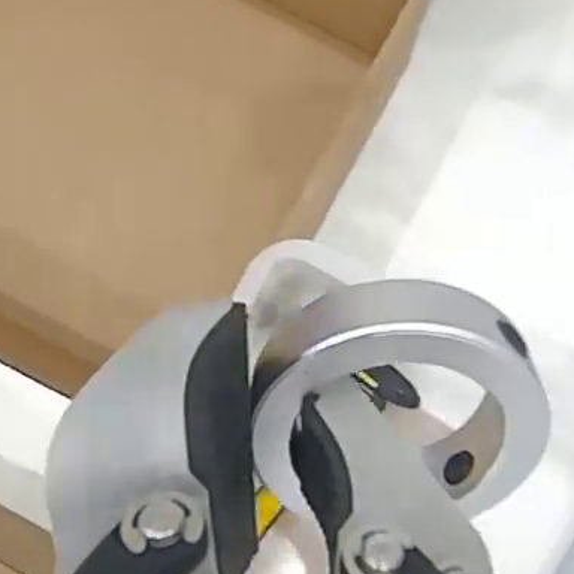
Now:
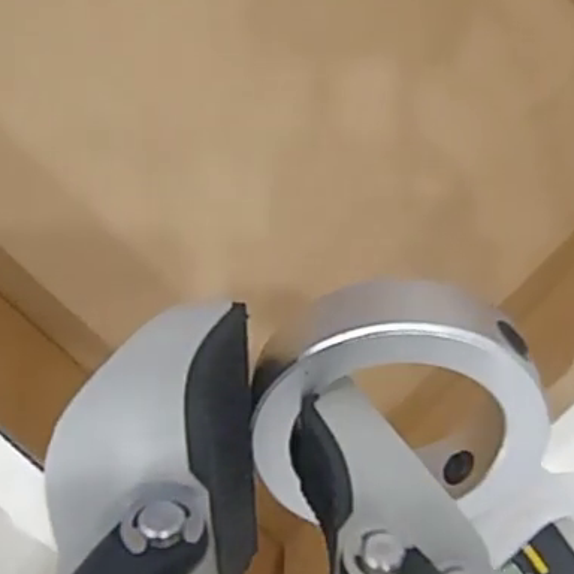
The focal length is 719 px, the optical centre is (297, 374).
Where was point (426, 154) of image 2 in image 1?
[215, 135]
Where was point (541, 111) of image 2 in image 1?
[279, 88]
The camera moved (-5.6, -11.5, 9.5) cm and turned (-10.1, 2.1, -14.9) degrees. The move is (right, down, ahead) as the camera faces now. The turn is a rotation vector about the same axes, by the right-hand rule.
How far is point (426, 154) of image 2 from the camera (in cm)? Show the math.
In image 1: (215, 135)
Lens distortion: small
With the camera's turn undone = (215, 135) rotated by (10.1, -2.1, 14.9) degrees = (268, -34)
Parallax in y = -34 − 154 = -188 px
Pixels from centre = -34 − 374 = -408 px
Depth = (focal length × move down − pixels from centre × move ahead) ÷ parallax = (719 × (-11.5) − (-408) × 9.5) ÷ (-188) = (-8268.5 − (-3876)) ÷ (-188) = -4392.5 ÷ (-188) = 23.4 cm
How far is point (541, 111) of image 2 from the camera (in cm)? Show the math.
In image 1: (279, 88)
Lens distortion: small
With the camera's turn undone = (279, 88) rotated by (10.1, -2.1, 14.9) degrees = (348, -68)
Parallax in x = 348 − 541 = -193 px
Pixels from centre = 348 − 297 = 51 px
Depth = (focal length × move right − pixels from centre × move ahead) ÷ parallax = (719 × (-5.6) − 51 × 9.5) ÷ (-193) = (-4026.4 − 484.5) ÷ (-193) = -4510.9 ÷ (-193) = 23.4 cm
